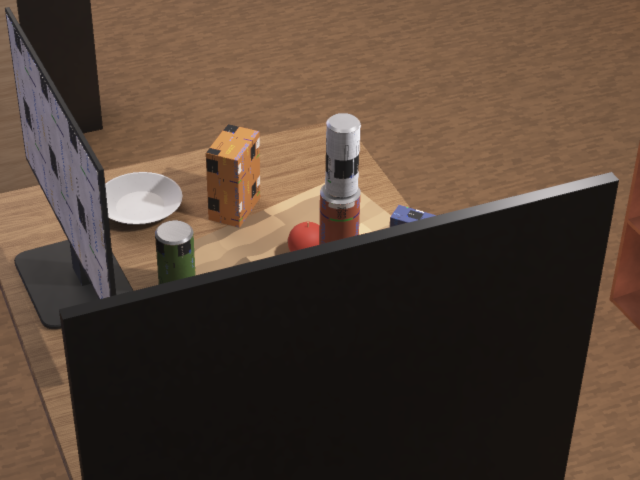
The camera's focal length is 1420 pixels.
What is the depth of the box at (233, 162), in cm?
264.1
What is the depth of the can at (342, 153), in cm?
235.0
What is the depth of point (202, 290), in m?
1.807
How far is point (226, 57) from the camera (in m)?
4.461
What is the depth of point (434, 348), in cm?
205.0
